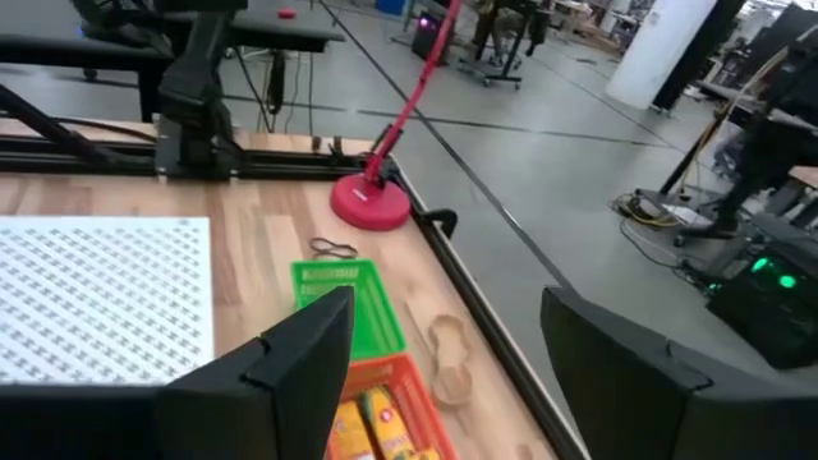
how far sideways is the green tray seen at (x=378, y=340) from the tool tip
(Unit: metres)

My estimate is 0.050 metres left.

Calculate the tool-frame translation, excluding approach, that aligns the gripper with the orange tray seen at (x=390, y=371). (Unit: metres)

It's 0.032 metres left and 0.255 metres down in the gripper's frame.

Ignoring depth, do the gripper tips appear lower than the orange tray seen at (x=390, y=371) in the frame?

No.

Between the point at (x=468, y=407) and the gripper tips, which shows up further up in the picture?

In the picture, the gripper tips appear further up.

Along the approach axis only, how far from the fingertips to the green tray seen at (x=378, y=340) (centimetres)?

35.2 centimetres ahead.

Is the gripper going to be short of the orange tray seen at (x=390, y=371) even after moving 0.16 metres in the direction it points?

Yes

